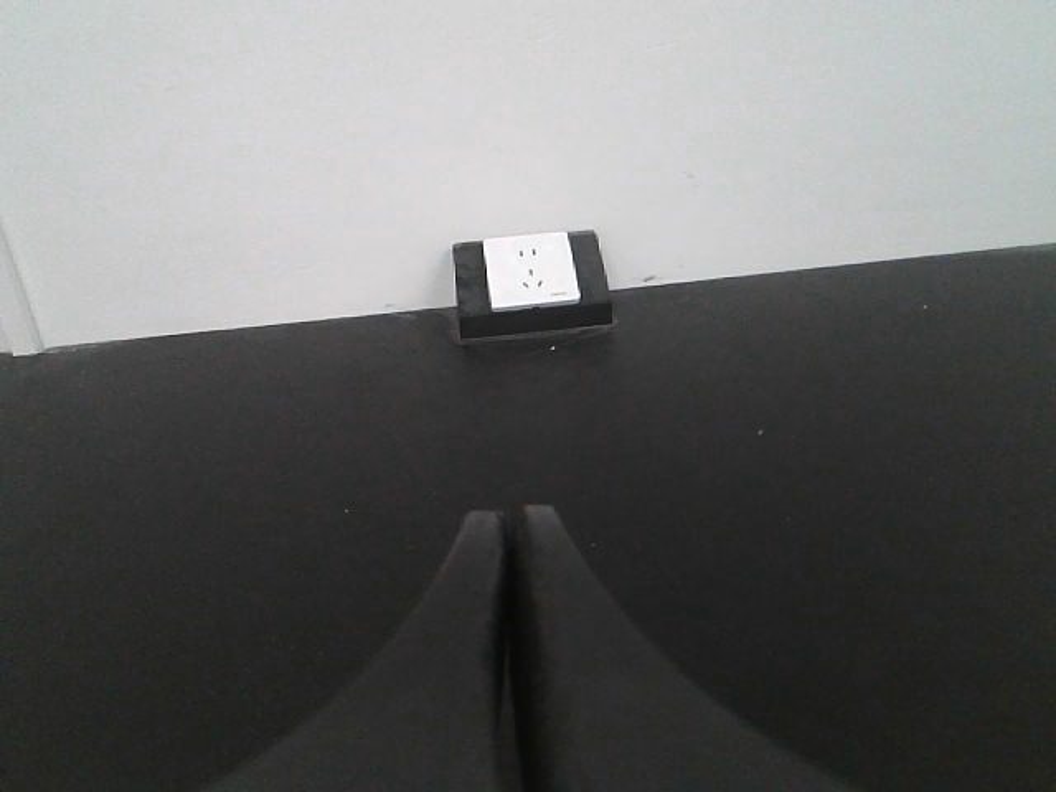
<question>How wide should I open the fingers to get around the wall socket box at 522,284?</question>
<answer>5.6 in</answer>
